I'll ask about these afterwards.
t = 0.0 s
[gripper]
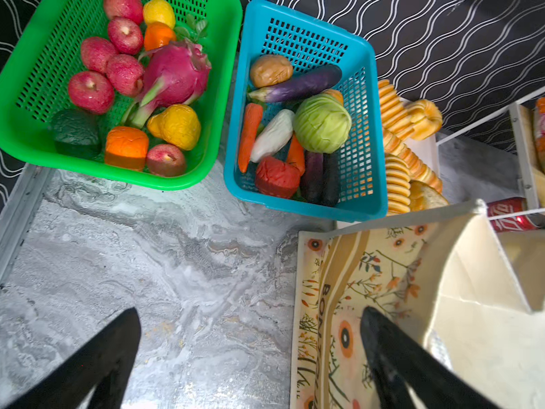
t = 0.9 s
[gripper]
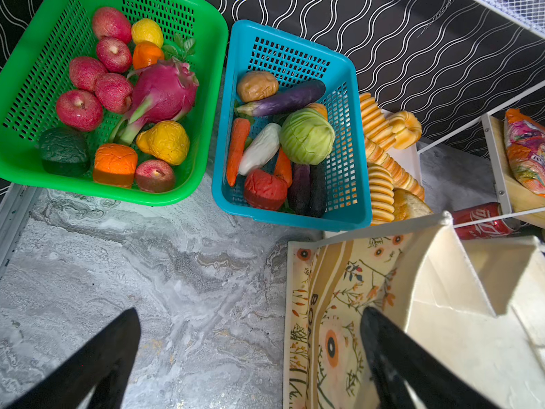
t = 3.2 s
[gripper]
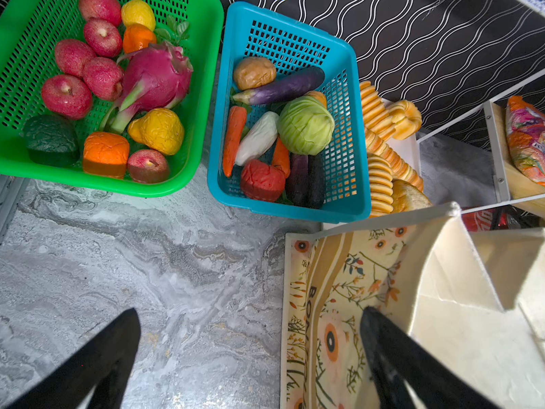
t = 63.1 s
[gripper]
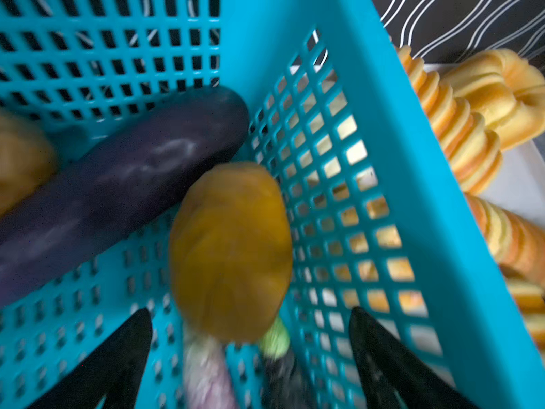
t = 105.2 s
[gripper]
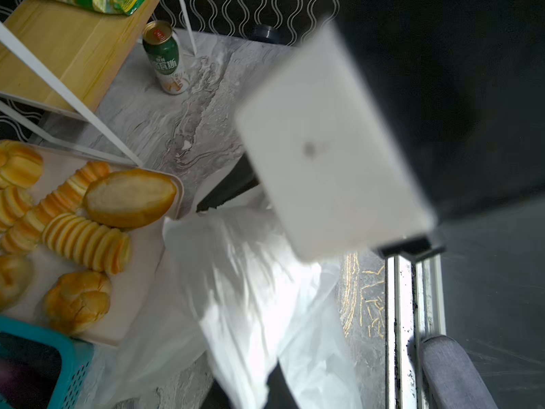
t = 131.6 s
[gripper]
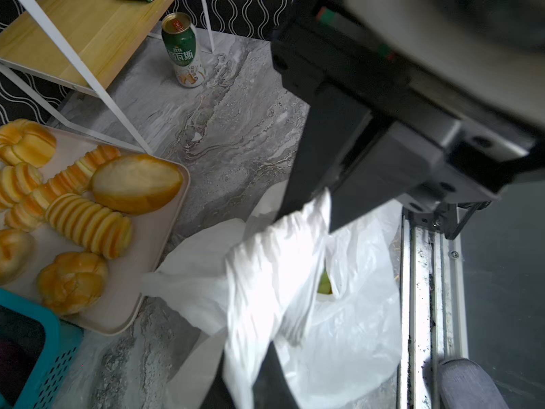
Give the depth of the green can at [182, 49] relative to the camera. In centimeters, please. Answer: 39.4 centimetres
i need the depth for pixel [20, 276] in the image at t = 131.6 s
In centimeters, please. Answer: 32.6 centimetres
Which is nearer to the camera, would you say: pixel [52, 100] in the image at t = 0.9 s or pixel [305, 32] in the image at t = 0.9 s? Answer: pixel [52, 100] in the image at t = 0.9 s
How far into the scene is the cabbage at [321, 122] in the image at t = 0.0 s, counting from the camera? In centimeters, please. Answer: 37.2 centimetres
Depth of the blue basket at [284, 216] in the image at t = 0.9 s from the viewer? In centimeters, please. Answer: 33.9 centimetres
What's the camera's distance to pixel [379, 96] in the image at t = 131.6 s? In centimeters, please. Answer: 7.8 centimetres
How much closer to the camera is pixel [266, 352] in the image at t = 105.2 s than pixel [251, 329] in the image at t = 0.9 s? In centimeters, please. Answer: 30.7 centimetres
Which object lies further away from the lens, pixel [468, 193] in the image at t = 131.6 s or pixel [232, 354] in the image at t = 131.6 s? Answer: pixel [468, 193] in the image at t = 131.6 s
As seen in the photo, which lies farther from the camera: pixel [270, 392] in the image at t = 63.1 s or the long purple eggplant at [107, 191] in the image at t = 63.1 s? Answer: pixel [270, 392] in the image at t = 63.1 s
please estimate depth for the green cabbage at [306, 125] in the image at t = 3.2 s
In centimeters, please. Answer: 37.2 centimetres
